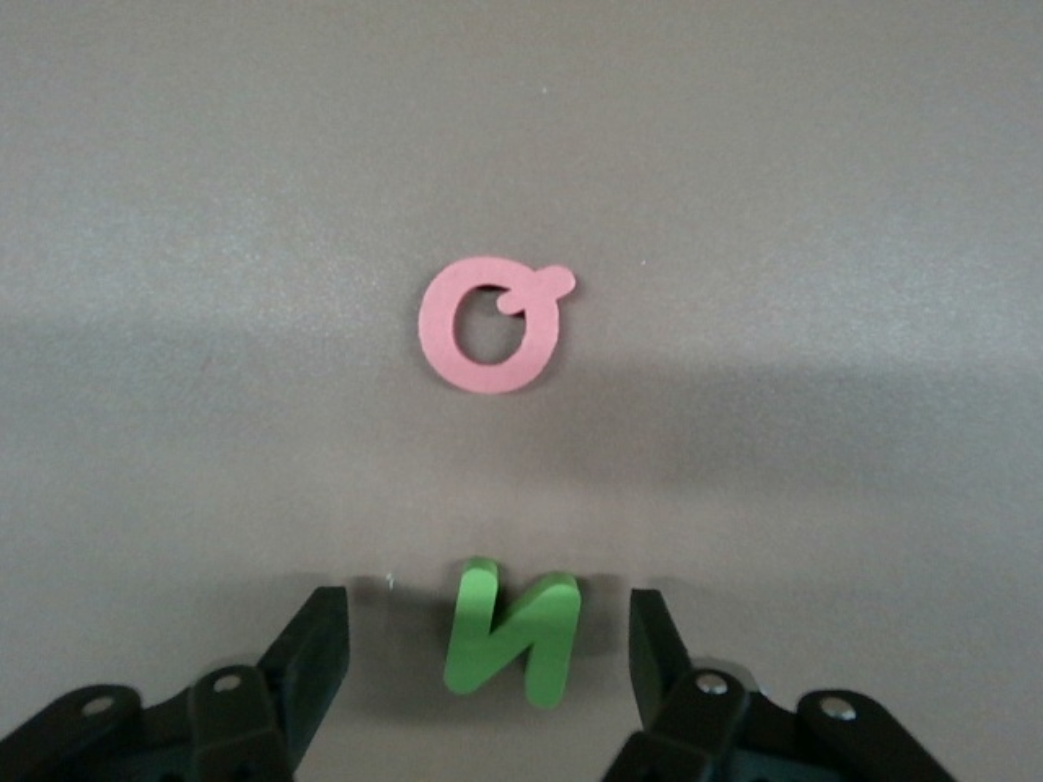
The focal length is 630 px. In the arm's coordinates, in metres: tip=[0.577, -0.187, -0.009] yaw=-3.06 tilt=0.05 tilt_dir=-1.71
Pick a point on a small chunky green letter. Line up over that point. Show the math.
Small chunky green letter: pixel (514, 628)
Spot straight below the gripper: (487, 636)
Error right in the image ≈ 0.008 m
Error up in the image ≈ 0.006 m
Image right, in the arm's axes = (cos(yaw), sin(yaw)) = (cos(-3.06), sin(-3.06)) = (-0.997, -0.082)
Image up, in the arm's axes = (-sin(yaw), cos(yaw)) = (0.082, -0.997)
Move = error right * image right + error up * image up = 0.008 * (-0.997, -0.082) + 0.006 * (0.082, -0.997) = (-0.007, -0.007) m
New position = tip + move = (0.577, -0.187) + (-0.007, -0.007) = (0.570, -0.194) m
Length of the move = sqrt((-0.007)^2 + (-0.007)^2) = 0.010 m
Already lined up (within 0.02 m)? 0.010 < 0.02, so yes
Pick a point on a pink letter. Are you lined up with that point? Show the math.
Pink letter: pixel (491, 326)
Spot straight below the gripper: (487, 636)
Error right in the image ≈ 0.003 m
Error up in the image ≈ 0.080 m
Image right, in the arm's axes = (cos(yaw), sin(yaw)) = (cos(-3.06), sin(-3.06)) = (-0.997, -0.082)
Image up, in the arm's axes = (-sin(yaw), cos(yaw)) = (0.082, -0.997)
Move = error right * image right + error up * image up = 0.003 * (-0.997, -0.082) + 0.080 * (0.082, -0.997) = (0.004, -0.080) m
New position = tip + move = (0.577, -0.187) + (0.004, -0.080) = (0.581, -0.267) m
Length of the move = sqrt(0.004^2 + (-0.080)^2) = 0.080 m
Lined up (within 0.02 m)? 0.080 >= 0.02, so no
